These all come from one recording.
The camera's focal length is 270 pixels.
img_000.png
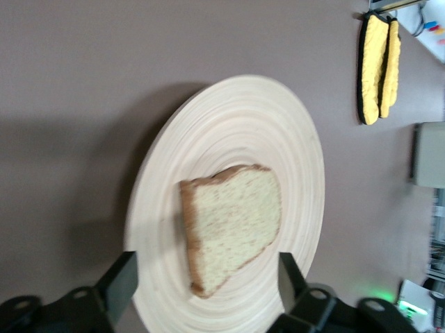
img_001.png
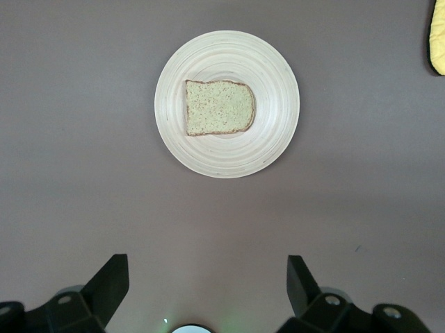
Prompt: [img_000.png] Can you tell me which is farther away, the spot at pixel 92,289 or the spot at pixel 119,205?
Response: The spot at pixel 119,205.

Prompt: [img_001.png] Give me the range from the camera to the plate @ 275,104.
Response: About 56.6 centimetres.

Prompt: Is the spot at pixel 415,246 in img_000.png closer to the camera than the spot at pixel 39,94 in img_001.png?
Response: No.

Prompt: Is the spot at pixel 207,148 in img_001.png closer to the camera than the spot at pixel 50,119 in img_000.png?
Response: No.

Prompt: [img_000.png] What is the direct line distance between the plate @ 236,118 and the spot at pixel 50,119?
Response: About 16.7 centimetres.

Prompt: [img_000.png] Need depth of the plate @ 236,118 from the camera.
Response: About 28.5 centimetres.

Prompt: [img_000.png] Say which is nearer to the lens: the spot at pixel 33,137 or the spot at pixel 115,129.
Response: The spot at pixel 33,137.

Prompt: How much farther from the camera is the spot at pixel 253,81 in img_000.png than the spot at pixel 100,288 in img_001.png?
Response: 16.6 centimetres.

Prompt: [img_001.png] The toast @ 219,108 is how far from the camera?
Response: About 57.0 centimetres.

